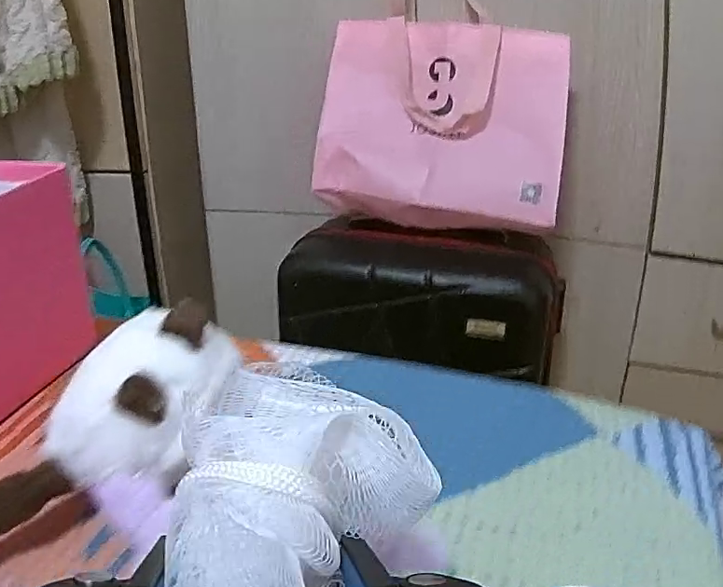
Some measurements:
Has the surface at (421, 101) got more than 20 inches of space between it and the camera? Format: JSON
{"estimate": true}

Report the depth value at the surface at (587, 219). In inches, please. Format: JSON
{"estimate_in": 39.1}

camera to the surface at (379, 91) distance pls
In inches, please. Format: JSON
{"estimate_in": 35.2}

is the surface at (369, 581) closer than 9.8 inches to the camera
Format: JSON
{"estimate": true}

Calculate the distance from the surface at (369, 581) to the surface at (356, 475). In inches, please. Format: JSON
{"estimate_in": 1.1}

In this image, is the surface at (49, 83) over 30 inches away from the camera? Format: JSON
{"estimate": true}

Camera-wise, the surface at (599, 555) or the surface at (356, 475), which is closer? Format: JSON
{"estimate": "surface at (356, 475)"}

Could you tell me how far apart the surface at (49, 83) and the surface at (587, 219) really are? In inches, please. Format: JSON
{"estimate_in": 37.4}

